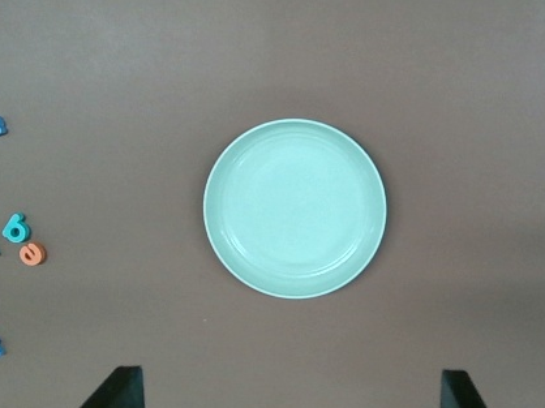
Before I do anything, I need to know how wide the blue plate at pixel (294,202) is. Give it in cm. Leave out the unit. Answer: 20.0
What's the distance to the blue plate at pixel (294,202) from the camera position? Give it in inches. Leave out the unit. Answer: 22.3
